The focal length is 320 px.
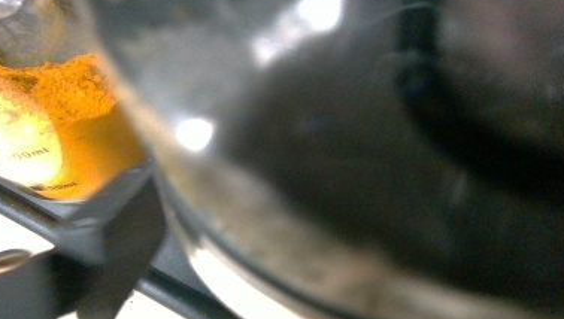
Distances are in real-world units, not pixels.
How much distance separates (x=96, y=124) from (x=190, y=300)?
0.065m

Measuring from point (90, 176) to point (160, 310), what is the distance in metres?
0.052

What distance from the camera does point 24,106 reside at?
2.98 inches

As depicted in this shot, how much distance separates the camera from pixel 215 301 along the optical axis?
0.098 meters

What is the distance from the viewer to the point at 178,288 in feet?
0.349

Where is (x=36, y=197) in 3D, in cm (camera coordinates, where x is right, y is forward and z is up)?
(-9.3, 11.8, -1.4)

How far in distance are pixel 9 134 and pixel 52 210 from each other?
0.047 meters

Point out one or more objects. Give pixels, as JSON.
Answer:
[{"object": "dark jar", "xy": [402, 163]}]

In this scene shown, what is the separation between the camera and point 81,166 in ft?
0.323

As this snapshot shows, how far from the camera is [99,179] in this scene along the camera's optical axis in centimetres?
10.7

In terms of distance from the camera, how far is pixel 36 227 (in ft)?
0.384

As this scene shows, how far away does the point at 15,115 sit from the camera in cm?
7.5

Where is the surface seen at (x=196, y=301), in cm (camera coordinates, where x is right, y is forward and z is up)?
(-2.9, 10.8, -4.8)

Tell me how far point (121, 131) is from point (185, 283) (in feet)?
0.178

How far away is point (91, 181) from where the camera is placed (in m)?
0.106
